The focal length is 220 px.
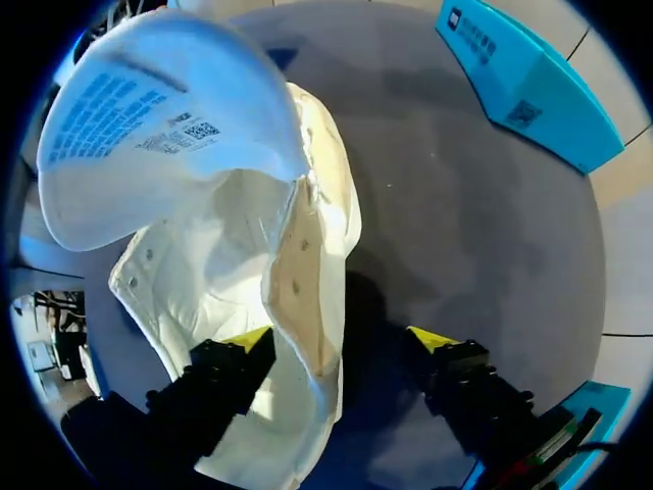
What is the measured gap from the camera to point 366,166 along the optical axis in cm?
18.1

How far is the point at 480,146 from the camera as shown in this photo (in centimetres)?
18.7

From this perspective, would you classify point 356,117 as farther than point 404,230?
Yes

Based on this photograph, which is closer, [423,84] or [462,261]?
[462,261]

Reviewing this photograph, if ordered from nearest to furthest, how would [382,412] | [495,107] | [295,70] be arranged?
1. [382,412]
2. [495,107]
3. [295,70]

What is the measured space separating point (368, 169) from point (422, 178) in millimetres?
51

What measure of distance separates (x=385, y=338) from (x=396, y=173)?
0.463ft

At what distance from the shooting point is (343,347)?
15.6 centimetres

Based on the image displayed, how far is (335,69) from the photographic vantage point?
0.682 feet

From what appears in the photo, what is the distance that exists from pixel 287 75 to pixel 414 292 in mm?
300

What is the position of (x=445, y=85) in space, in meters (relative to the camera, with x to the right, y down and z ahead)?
(0.145, -0.230, 0.206)

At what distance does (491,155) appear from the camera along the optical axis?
0.608 ft

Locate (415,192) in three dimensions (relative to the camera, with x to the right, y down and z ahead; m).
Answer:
(0.066, -0.052, 0.176)

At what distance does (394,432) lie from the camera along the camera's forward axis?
14.0 cm

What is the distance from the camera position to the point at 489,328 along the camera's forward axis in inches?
6.12

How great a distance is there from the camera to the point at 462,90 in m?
0.205

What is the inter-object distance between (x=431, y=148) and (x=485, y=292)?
148 millimetres

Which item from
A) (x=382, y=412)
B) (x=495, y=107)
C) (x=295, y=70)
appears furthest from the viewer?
(x=295, y=70)

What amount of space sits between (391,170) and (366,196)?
3.5cm

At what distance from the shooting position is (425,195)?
176 millimetres

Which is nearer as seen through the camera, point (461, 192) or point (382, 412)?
point (382, 412)

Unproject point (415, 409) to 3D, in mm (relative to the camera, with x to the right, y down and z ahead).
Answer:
(66, 141, 145)

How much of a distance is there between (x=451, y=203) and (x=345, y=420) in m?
0.216
